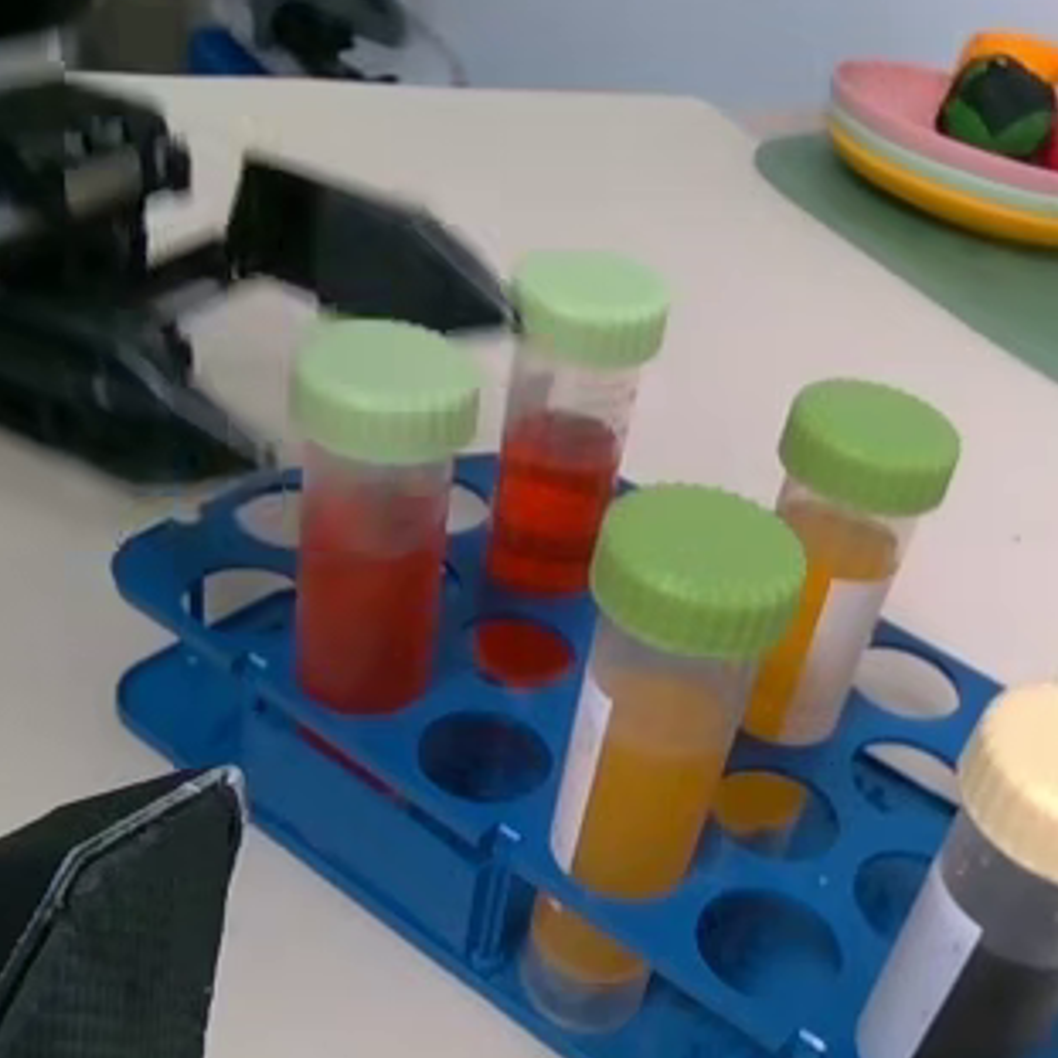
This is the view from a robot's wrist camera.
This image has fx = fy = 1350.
Query: If a tool sweeps the test tube leftward in the camera image, does the test tube get closer to the green cap at 695,569?
Result: no
Query: A tight bounding box around the green cap at 695,569 must grow to also include the test tube. Which side edge has to be pushed outward, the right or left one?
Result: left
Query: Would the green cap at 695,569 have a smaller row number than the test tube in an image array where row 0 is the top?
Result: no
